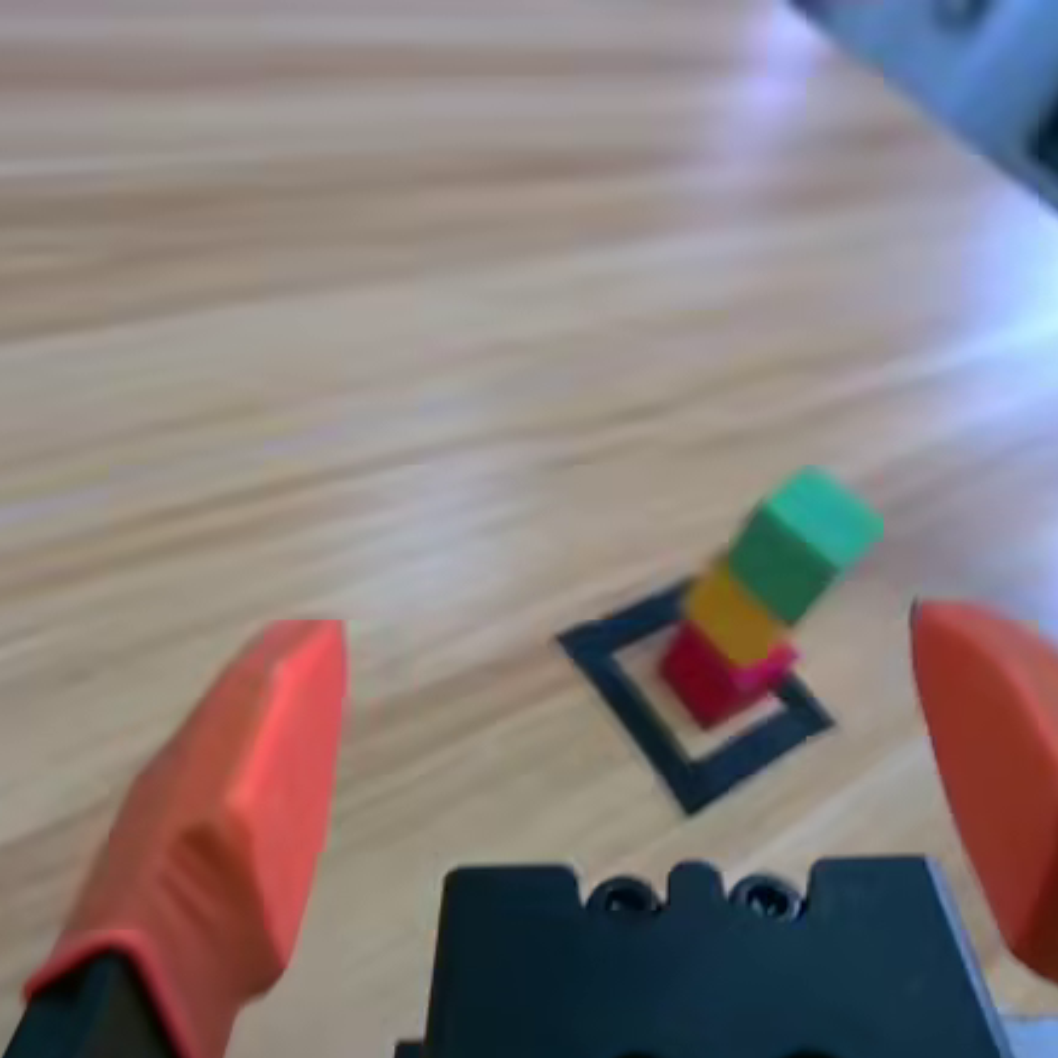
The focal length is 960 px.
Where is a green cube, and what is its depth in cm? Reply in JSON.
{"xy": [807, 533], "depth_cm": 35.2}
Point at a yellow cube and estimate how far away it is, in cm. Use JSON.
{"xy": [722, 606], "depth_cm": 39.7}
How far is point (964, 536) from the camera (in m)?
0.580
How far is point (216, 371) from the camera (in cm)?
48.8
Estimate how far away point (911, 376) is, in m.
0.675
